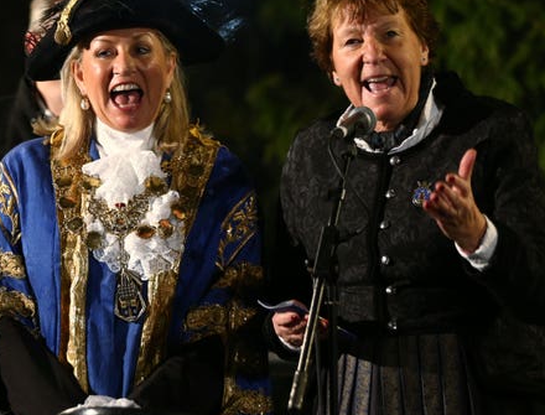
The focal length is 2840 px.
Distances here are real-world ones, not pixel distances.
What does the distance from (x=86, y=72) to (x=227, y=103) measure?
11.8 m

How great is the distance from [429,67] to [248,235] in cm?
70

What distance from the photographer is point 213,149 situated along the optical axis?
8255mm

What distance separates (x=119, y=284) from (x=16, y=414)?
459 millimetres

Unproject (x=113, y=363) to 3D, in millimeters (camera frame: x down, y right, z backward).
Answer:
(417, -425, -7589)

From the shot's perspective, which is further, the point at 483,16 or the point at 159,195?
the point at 483,16

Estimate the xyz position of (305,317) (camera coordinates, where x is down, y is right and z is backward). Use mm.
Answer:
(283, 84, -7290)

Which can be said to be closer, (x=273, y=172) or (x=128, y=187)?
(x=128, y=187)

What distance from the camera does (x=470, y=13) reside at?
16.2m

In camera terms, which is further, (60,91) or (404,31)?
(60,91)

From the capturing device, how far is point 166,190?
800 centimetres

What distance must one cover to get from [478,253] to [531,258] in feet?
0.61

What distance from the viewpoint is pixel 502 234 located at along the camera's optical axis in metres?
6.89

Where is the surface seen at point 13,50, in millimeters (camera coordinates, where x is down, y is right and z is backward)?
(-1444, -2382, -26062)

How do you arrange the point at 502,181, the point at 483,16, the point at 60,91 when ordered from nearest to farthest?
the point at 502,181
the point at 60,91
the point at 483,16

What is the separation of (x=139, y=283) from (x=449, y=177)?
138 cm

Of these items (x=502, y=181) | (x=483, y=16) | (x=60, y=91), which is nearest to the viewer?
(x=502, y=181)

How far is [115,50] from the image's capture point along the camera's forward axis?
794 cm

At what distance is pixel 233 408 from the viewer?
7785mm

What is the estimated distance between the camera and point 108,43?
312 inches

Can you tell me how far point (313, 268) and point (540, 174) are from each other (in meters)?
1.02

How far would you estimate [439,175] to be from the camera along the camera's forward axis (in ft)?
24.4

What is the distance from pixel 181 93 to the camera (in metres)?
8.16
